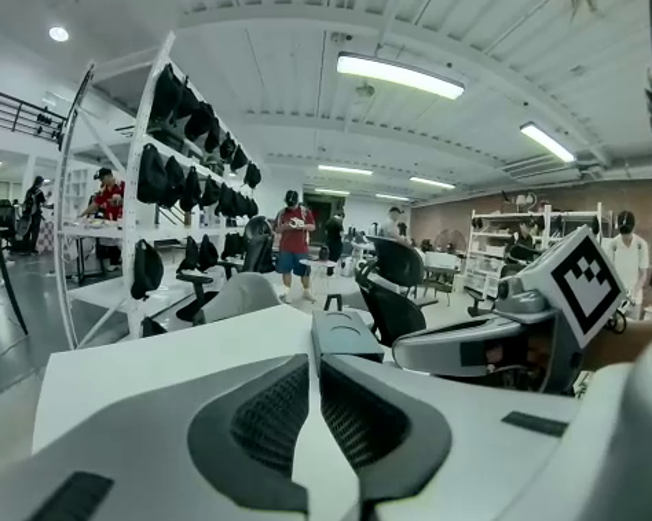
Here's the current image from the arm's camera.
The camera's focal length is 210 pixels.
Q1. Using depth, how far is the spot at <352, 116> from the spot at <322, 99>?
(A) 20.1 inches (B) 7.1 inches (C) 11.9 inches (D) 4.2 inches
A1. (A) 20.1 inches

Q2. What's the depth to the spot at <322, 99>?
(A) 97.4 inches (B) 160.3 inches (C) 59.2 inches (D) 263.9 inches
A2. (A) 97.4 inches

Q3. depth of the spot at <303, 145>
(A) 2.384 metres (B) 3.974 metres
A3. (B) 3.974 metres

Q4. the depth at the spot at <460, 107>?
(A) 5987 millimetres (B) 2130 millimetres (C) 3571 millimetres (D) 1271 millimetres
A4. (B) 2130 millimetres

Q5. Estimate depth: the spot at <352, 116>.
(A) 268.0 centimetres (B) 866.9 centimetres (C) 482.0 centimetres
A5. (A) 268.0 centimetres

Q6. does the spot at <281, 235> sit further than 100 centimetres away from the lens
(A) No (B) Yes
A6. (B) Yes

